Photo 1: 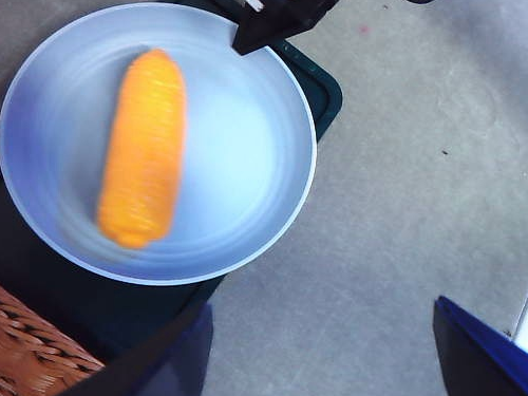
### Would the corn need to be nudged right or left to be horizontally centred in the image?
right

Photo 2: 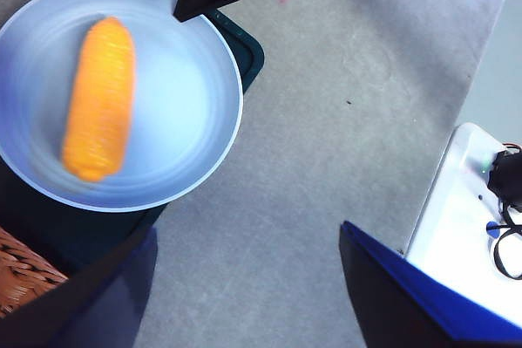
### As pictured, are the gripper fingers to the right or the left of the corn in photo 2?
right

